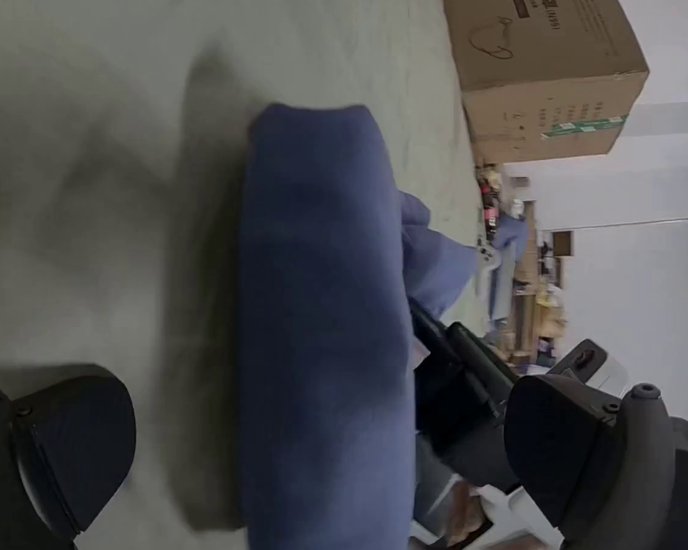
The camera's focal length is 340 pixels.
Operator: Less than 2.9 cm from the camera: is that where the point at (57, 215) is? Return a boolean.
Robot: False
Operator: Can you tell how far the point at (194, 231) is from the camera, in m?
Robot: Approximately 0.101 m
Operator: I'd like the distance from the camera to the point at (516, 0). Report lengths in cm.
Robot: Approximately 62.4 cm
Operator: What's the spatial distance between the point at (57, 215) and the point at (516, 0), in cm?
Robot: Approximately 102.9 cm
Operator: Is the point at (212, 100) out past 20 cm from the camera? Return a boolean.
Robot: False
